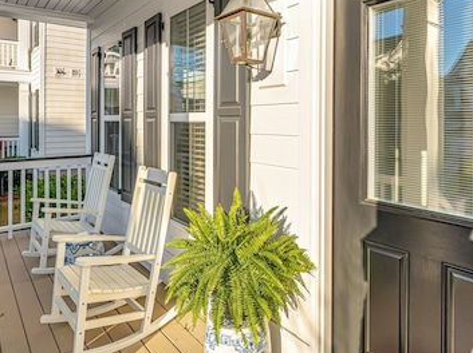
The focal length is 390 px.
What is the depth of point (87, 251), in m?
3.31
